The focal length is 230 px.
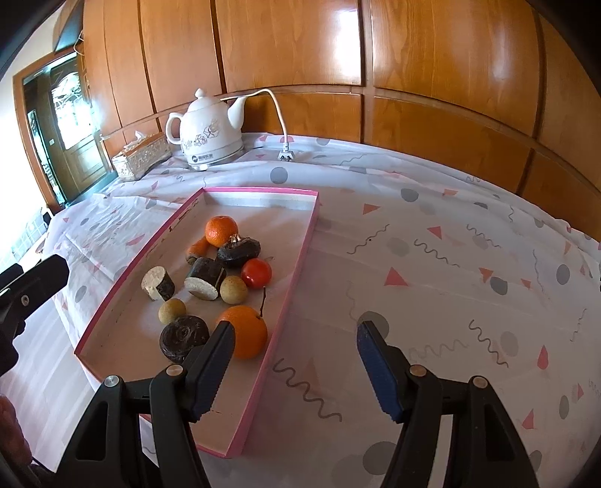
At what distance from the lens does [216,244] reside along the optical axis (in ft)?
0.824

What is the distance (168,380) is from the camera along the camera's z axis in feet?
0.206

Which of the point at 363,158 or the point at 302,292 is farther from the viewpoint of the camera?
the point at 363,158

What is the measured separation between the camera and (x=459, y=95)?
27.0 cm

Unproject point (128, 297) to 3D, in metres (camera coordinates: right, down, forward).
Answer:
(-0.196, 0.041, 0.216)

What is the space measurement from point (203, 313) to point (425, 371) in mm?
193

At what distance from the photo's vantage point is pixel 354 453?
0.380ft

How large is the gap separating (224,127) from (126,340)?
46.2cm

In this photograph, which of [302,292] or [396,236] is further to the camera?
[396,236]

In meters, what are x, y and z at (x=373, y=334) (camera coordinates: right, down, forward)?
(0.034, 0.032, 0.094)

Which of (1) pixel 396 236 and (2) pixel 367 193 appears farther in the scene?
(2) pixel 367 193

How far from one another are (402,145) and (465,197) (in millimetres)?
192

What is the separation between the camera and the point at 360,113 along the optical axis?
407mm

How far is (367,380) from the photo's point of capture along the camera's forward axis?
157 mm

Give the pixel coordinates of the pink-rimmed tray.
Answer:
(293, 273)

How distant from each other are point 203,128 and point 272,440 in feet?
1.785

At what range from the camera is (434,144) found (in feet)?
1.221

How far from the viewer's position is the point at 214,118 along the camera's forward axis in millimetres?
416
